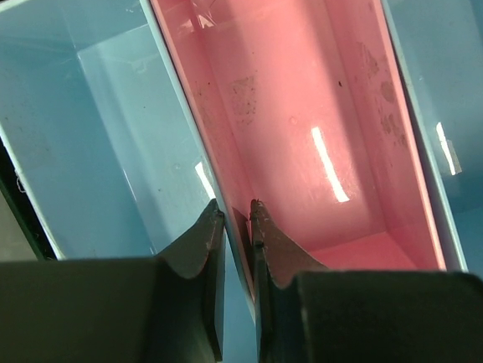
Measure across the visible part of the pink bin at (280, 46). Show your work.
Real size: about 8.2 cm
Edge pixels: (202, 136), (401, 85)
Size in pixels = sqrt((401 - 202)^2 + (136 - 85)^2) = 205 px
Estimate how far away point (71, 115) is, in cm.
18.7
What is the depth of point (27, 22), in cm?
15.1
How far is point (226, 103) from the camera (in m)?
0.196
